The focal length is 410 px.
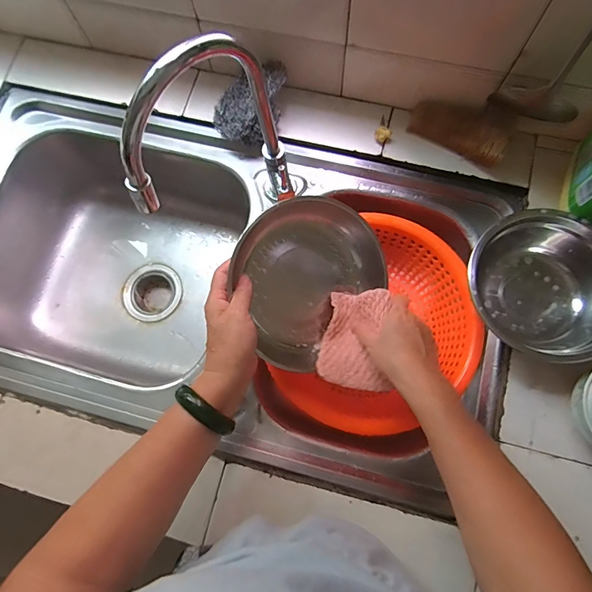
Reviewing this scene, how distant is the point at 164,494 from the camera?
346 millimetres

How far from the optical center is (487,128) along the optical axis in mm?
494

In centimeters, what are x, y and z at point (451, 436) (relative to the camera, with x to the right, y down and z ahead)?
(13.6, 12.3, 35.3)

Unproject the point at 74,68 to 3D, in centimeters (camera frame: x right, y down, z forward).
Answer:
(-34.4, -35.3, 63.1)

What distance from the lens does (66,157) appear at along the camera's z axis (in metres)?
0.637

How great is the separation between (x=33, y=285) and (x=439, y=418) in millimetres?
631

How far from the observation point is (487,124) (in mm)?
495

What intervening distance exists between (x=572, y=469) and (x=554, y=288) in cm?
19.9

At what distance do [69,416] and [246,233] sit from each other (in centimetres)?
29.5

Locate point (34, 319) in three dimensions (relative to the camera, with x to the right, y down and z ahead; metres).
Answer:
(-0.407, 0.037, 0.631)

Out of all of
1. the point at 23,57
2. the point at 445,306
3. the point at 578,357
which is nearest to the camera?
the point at 578,357

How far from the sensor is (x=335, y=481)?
45.6 centimetres

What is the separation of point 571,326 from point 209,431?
1.322 feet

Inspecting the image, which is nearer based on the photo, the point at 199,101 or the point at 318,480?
the point at 318,480

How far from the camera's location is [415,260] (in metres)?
0.557

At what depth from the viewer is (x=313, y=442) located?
1.557ft

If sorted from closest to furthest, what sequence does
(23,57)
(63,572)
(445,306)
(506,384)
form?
(63,572) → (506,384) → (445,306) → (23,57)

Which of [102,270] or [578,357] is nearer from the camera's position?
[578,357]

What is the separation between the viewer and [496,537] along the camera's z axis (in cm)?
30.4

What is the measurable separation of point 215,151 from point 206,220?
23.7 centimetres

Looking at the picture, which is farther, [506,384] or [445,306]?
[445,306]

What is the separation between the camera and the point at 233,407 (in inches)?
15.22

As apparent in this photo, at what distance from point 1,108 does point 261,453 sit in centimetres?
60.4
